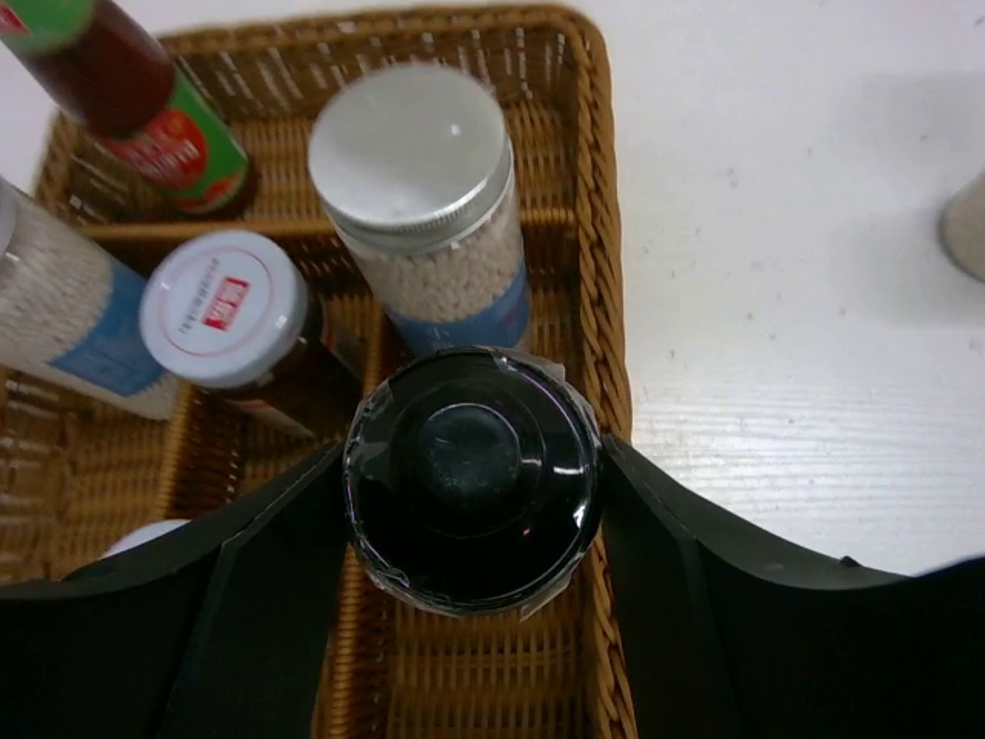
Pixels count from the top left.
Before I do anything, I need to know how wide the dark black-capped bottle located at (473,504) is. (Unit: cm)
5.1 cm or so.
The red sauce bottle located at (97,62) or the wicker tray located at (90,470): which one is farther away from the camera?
The wicker tray is the farther one.
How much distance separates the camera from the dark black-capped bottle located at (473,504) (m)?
That's 0.121 m.
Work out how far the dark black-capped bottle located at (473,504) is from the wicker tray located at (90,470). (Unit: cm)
roughly 27.9 cm
